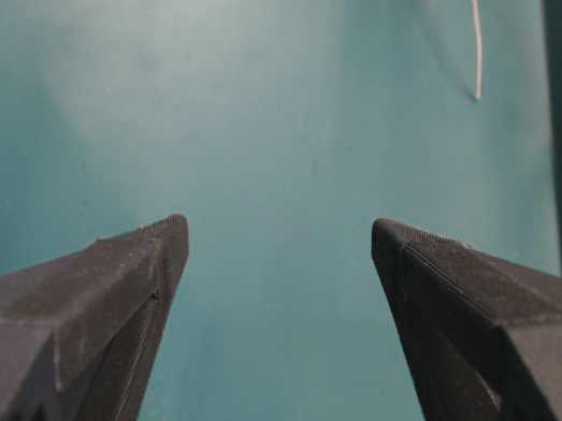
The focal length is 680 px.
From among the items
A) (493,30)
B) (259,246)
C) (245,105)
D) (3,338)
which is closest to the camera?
(3,338)

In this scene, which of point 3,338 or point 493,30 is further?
point 493,30

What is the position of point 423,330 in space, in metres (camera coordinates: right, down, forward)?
(0.028, 0.024, 0.137)

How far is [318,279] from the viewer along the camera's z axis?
0.261 meters

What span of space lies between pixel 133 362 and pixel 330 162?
169 mm

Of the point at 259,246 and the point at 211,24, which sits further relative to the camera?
the point at 211,24

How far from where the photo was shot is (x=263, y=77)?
0.304 meters

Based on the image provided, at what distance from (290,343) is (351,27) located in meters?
0.156

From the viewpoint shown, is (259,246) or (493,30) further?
(493,30)

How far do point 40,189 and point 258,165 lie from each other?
8.9 centimetres

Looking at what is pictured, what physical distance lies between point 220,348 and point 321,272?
4.8 cm

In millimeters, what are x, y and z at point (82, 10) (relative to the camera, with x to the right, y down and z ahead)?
(-93, -94, 316)

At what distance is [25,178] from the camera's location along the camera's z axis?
0.274 metres

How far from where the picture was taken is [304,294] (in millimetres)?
258

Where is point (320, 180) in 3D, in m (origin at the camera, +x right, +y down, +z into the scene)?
(0.016, -0.012, 0.282)

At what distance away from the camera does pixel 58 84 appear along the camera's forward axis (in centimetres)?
29.6

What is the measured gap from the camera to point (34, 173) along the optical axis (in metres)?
0.275

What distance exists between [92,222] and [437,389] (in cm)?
17.5

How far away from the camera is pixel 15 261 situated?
0.257m

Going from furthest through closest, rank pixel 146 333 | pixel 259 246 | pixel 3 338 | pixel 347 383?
pixel 259 246
pixel 347 383
pixel 146 333
pixel 3 338

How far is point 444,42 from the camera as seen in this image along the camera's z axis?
321 millimetres

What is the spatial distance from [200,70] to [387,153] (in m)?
0.091

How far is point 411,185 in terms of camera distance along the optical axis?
283mm
